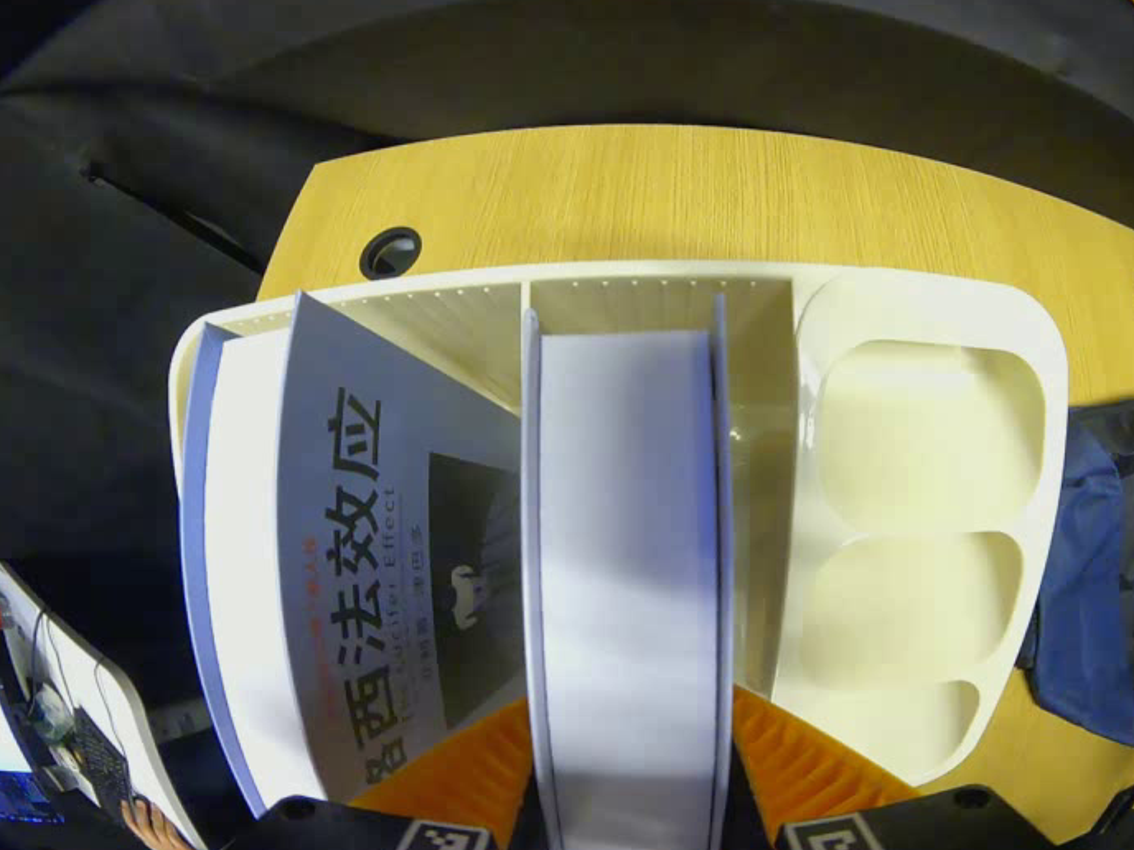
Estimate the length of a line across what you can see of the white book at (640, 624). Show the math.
Physical size ≈ 4.0 cm
Edge pixels: (526, 627), (731, 622)
Apparent size = √((731 − 526)² + (627 − 622)²) = 205 px
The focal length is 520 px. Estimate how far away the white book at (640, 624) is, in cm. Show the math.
Distance from the camera = focal length × physical size / apparent size = 520 × 4.0 / 205 = 10.1 cm
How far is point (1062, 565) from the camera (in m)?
0.274
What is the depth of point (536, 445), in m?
0.100
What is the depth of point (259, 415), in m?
0.088
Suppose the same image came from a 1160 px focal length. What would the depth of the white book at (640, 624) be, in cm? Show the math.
Distance from the camera = focal length × physical size / apparent size = 1160 × 4.0 / 205 = 22.6 cm
